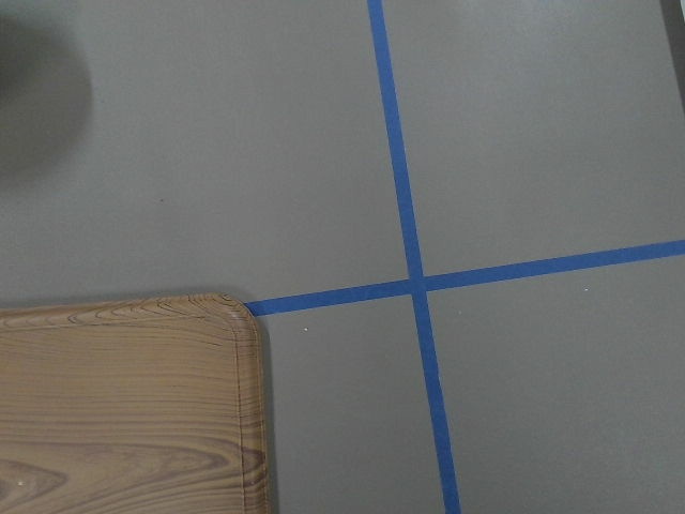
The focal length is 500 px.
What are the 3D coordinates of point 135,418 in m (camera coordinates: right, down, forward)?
(-0.130, 0.099, 0.312)

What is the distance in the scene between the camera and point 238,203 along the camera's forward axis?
340mm

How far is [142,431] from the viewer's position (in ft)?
1.020

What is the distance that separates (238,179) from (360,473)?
0.697 ft

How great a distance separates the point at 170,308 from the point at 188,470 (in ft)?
0.332

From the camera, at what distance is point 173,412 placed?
0.312 meters

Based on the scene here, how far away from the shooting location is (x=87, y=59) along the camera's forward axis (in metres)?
0.348

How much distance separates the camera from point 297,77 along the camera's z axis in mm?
349

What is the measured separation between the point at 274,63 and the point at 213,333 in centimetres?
19.1

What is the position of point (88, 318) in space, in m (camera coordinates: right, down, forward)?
(-0.163, 0.037, 0.318)

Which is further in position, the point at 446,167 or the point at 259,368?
the point at 446,167

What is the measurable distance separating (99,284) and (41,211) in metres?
0.065

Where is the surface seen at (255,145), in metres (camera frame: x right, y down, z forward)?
(-0.061, -0.079, 0.344)

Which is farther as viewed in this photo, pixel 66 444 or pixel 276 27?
pixel 276 27

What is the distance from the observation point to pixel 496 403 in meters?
0.331

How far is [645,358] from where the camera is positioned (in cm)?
33.5

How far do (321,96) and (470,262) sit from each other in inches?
6.08

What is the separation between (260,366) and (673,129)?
330 mm

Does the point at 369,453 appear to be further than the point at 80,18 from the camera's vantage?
No

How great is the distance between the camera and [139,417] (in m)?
0.312

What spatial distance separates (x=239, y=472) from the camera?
1.018 ft
